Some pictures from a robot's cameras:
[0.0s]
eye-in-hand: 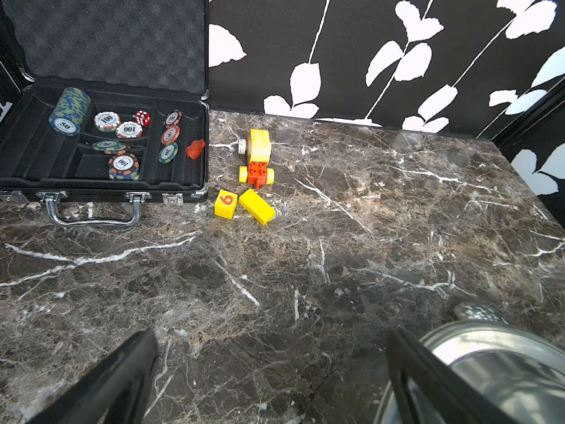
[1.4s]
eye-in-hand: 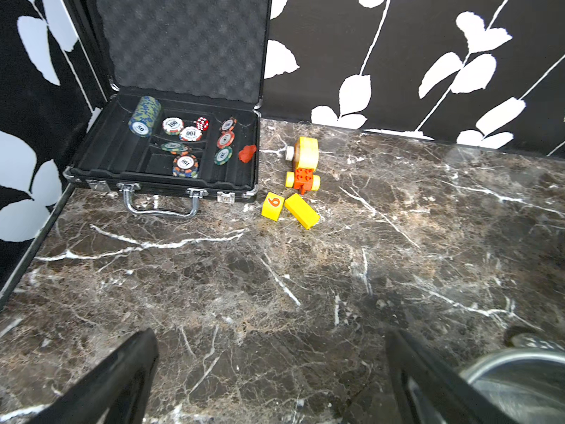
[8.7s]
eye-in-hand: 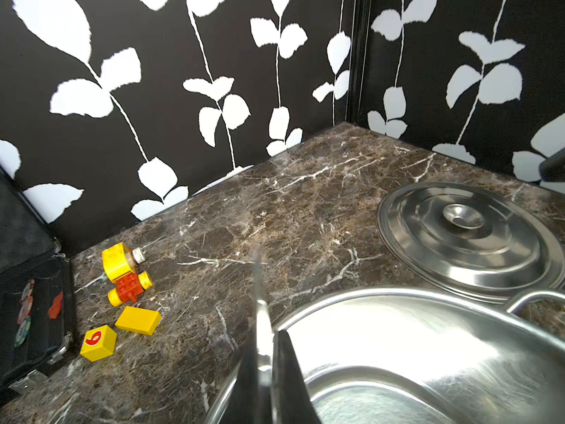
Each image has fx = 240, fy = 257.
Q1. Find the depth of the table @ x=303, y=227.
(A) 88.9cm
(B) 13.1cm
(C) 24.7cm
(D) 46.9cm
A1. (D) 46.9cm

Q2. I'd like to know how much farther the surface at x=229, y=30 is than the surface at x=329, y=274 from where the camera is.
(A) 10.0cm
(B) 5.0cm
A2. (A) 10.0cm

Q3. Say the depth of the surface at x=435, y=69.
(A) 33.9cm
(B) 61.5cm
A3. (B) 61.5cm

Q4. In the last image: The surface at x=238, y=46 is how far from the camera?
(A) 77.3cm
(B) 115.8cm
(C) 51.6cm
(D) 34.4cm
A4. (C) 51.6cm

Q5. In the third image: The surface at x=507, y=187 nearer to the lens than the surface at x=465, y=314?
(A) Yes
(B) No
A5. (B) No

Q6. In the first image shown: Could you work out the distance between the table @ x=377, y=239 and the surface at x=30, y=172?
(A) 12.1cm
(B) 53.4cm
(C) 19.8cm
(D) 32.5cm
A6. (B) 53.4cm

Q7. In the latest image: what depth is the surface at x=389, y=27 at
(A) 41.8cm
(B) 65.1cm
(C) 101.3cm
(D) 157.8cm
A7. (B) 65.1cm

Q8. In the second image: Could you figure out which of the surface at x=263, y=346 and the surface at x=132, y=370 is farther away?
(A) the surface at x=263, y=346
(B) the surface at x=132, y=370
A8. (A) the surface at x=263, y=346

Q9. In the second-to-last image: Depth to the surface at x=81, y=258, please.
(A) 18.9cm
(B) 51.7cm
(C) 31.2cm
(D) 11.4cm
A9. (C) 31.2cm

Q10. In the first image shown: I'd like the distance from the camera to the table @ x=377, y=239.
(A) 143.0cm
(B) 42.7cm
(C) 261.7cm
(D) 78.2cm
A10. (B) 42.7cm

